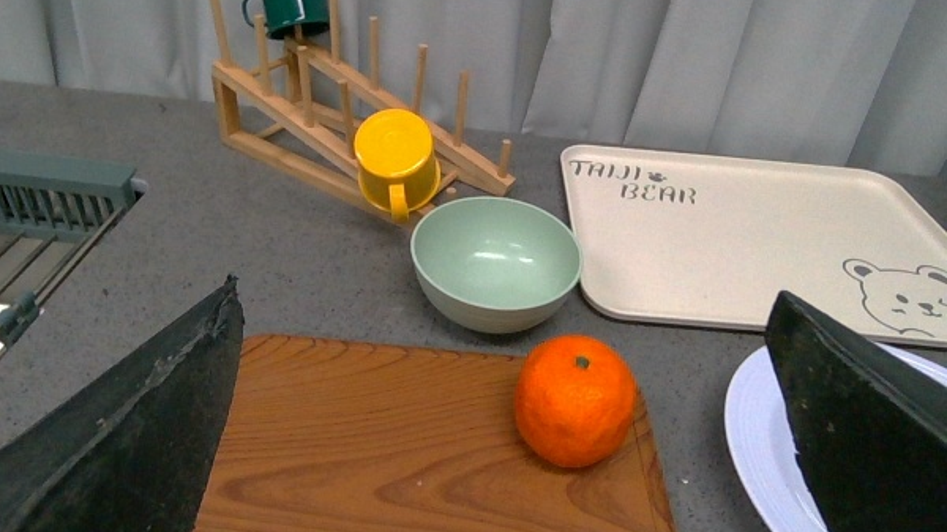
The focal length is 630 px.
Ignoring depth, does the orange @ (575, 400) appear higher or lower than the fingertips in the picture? lower
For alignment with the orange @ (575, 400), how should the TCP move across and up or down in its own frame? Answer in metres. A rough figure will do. 0.07 to the right, then 0.22 down
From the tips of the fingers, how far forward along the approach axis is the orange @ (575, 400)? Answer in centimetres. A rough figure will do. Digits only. 17
